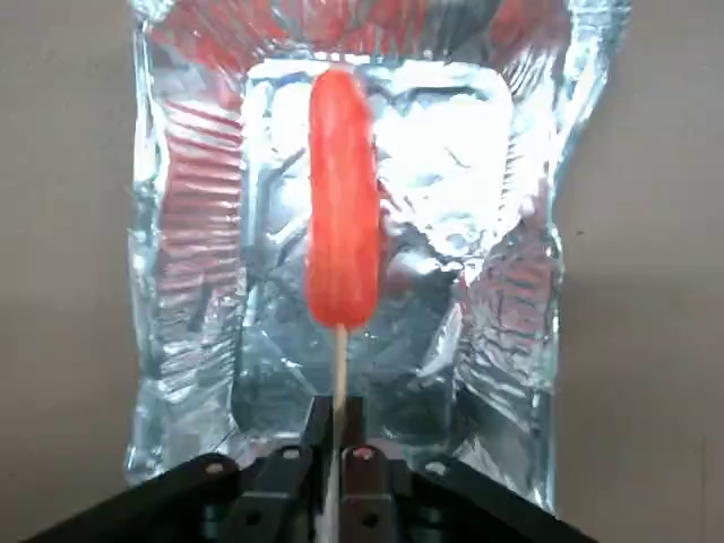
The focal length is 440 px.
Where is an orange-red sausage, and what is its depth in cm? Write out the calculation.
Pixel: (342, 198)
Endpoints: (341, 326), (347, 71)
Size in the image = √((347 − 341)² + (326 − 71)²) = 255 px
Actual size ≈ 9.3 cm
Depth = focal length × actual size ÷ size in the image = 440 × 9.3 ÷ 255 = 16.0 cm
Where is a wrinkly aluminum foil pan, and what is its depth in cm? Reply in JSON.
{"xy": [194, 284], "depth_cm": 16.4}
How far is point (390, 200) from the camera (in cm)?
18.3
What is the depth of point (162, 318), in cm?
15.3
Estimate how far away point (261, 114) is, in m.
0.180
